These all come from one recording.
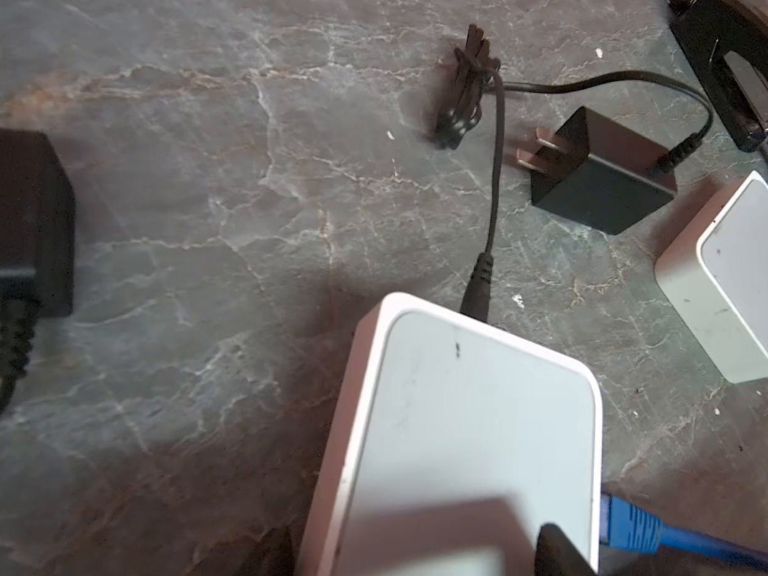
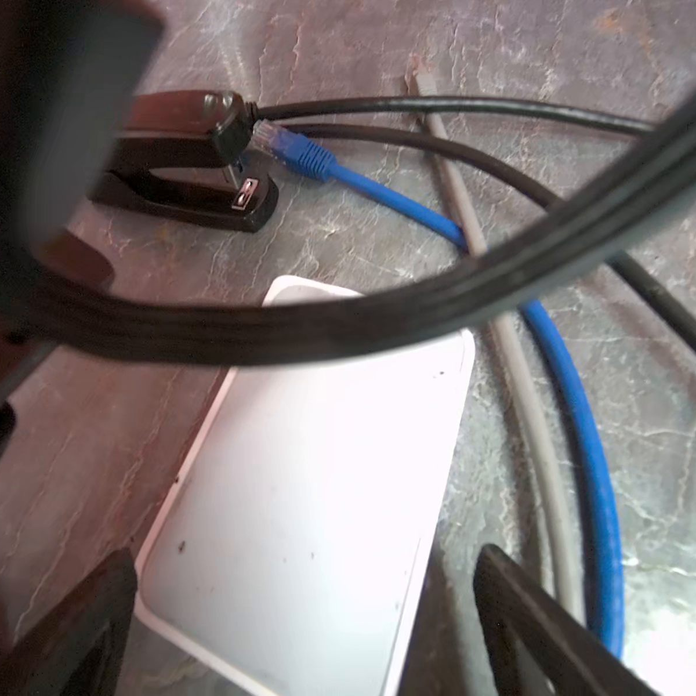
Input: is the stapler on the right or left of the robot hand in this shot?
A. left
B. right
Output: A.
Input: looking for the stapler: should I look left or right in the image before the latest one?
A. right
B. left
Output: A.
